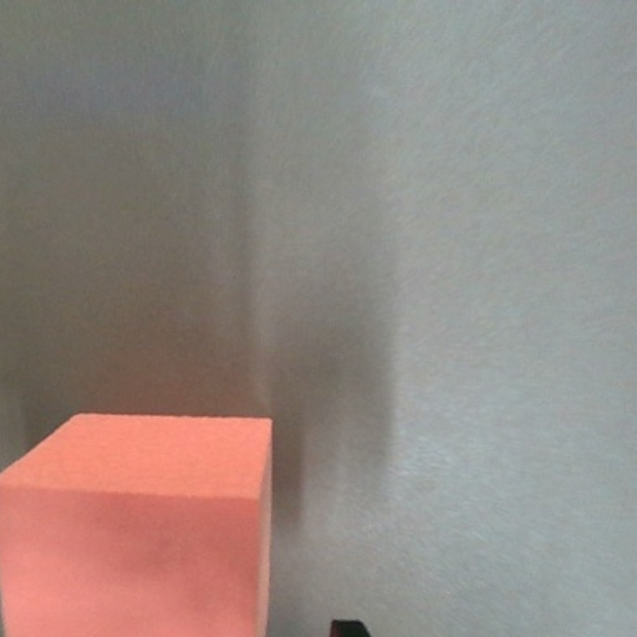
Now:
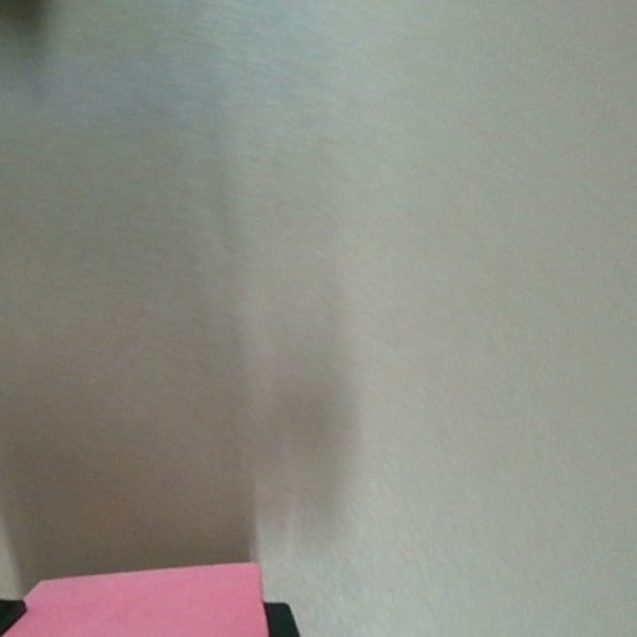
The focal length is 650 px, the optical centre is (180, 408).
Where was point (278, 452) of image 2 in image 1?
out of view
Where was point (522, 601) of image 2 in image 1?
out of view
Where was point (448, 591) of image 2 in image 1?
out of view
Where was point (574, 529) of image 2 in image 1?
out of view
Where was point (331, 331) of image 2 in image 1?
out of view
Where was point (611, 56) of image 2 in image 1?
out of view
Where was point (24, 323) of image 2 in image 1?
out of view
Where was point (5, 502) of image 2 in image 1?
out of view
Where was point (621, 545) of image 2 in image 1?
out of view
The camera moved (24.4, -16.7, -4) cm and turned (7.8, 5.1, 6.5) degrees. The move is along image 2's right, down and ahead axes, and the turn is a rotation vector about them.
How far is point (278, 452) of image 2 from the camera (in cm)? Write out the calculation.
Same point in image 1: out of view, so can't triangulate
Estimated depth ≈ 18.1 cm
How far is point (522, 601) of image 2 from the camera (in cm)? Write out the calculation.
Same point in image 1: out of view, so can't triangulate
Estimated depth ≈ 18.0 cm
